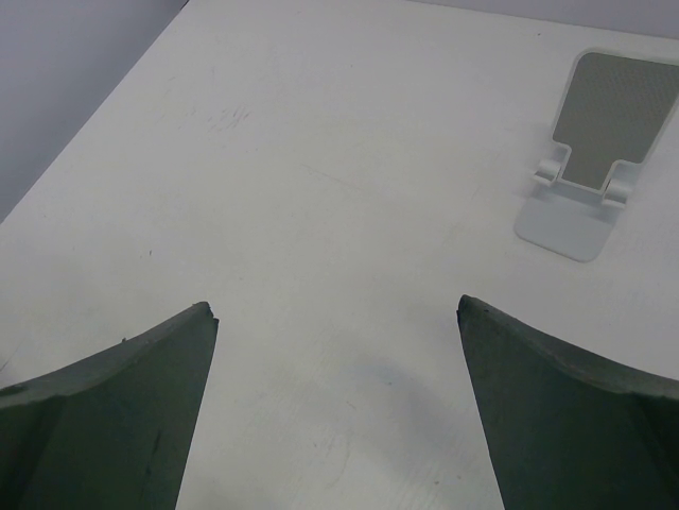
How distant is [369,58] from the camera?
1.607 feet

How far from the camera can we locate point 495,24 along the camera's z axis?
17.66 inches

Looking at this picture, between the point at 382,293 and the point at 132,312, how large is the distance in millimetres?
281

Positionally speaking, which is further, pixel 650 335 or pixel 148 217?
pixel 148 217

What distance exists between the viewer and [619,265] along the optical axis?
1.036 feet

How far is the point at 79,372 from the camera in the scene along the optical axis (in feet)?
0.284

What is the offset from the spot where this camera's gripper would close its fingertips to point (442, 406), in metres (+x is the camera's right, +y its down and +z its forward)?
(0.080, 0.094, 0.168)

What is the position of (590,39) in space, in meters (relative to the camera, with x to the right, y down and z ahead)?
(0.246, -0.217, 0.403)

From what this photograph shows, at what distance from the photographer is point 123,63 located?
71.5cm

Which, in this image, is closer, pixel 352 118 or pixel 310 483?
pixel 310 483

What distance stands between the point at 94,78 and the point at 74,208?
27.6 cm

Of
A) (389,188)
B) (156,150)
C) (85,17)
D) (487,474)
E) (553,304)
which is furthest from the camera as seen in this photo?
(85,17)

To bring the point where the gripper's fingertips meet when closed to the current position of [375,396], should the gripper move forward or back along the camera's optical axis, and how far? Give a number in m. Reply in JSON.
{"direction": "forward", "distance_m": 0.186}

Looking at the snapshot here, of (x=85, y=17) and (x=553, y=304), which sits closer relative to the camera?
(x=553, y=304)

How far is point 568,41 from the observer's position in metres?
0.410

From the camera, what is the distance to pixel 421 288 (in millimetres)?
359

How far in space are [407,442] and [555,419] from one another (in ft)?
0.837

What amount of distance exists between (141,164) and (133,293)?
7.49 inches

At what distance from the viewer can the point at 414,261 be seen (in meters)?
0.371

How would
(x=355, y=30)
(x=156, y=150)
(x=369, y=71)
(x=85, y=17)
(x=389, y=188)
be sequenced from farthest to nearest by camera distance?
(x=85, y=17) > (x=156, y=150) > (x=355, y=30) > (x=369, y=71) > (x=389, y=188)

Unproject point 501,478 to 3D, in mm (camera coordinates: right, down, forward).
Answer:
(44, 60, 113)

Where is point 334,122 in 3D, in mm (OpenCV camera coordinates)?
(-7, -156, 467)

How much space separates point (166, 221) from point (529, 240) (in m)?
0.396

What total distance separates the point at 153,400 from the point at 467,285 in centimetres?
29.0

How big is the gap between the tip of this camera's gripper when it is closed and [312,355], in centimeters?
22.8

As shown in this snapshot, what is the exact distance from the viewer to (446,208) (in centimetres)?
38.1

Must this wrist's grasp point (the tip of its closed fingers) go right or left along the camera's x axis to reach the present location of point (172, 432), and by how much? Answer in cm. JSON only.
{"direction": "left", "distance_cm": 4.4}
